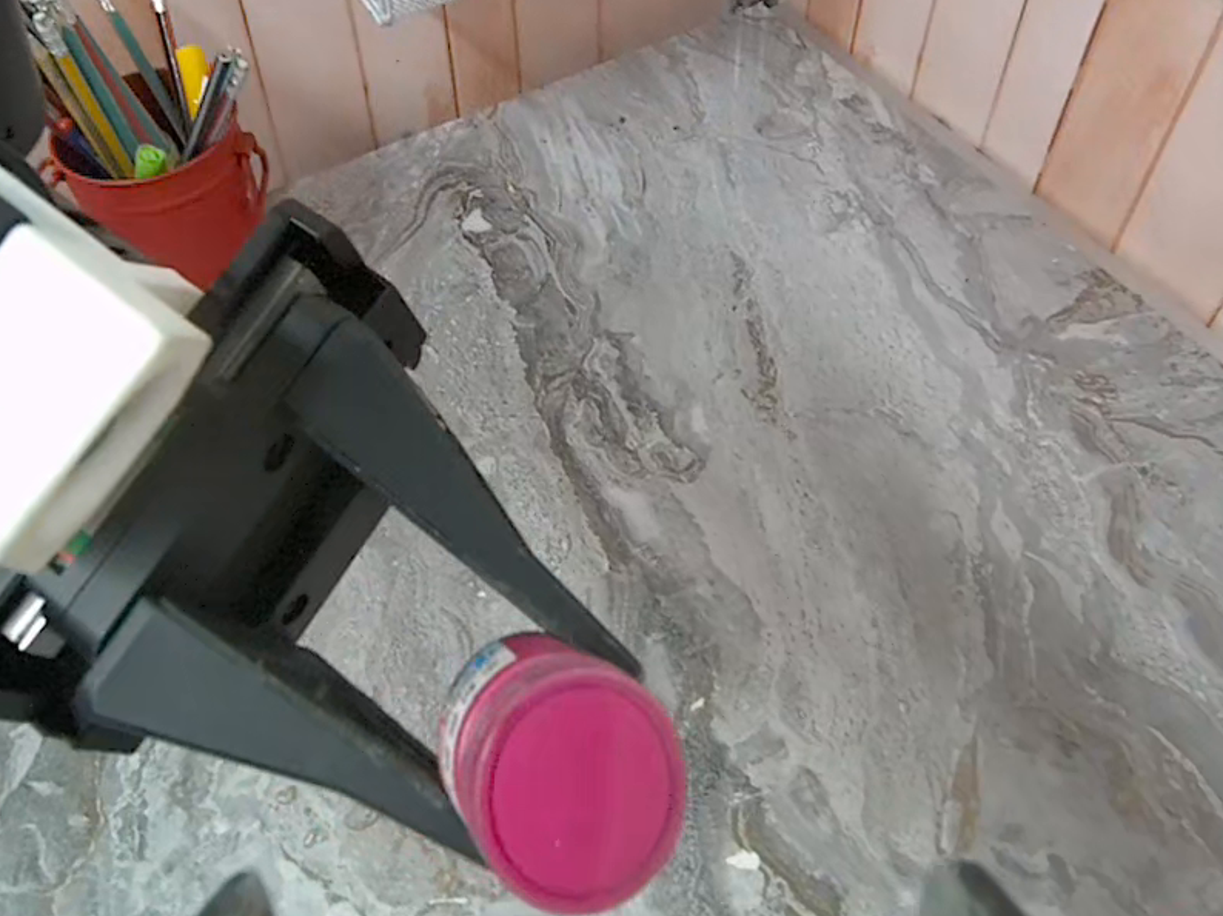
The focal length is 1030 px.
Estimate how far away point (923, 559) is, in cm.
50.0
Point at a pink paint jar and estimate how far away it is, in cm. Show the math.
Position in the image: (555, 742)
Edge pixels: (467, 826), (664, 710)
Span in pixels = √((664 - 467)² + (826 - 710)²) = 229 px
Real span ≈ 3.3 cm
Depth = focal length × real span / span in pixels = 1030 × 3.3 / 229 = 14.8 cm
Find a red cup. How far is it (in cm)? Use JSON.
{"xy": [196, 196], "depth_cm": 54.0}
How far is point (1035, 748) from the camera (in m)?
0.440
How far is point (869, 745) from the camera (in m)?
0.443
